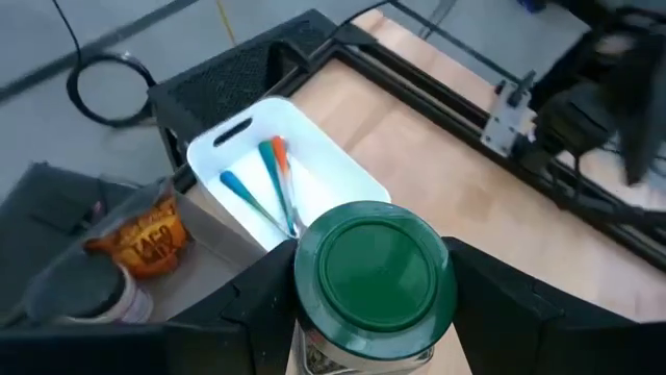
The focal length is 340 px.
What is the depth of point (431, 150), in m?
0.529
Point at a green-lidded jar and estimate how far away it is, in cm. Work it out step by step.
Pixel: (373, 267)
Edge pixels: (298, 294), (454, 277)
Size in the image = √((454 − 298)² + (294 − 277)²) = 157 px
Actual size ≈ 4.2 cm
Distance = focal length × actual size / size in the image = 340 × 4.2 / 157 = 9.1 cm
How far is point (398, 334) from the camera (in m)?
0.082
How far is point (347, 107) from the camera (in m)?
0.526
